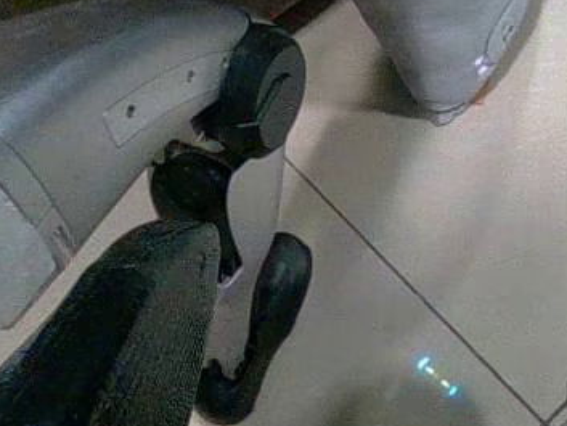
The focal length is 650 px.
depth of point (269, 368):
67.1 centimetres
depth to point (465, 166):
64.8 centimetres
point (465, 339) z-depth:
61.4 centimetres
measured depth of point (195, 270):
9.4 centimetres
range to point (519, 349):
59.3 centimetres
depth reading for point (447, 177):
65.1 centimetres
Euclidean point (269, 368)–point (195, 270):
59.5 centimetres
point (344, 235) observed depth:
67.6 centimetres
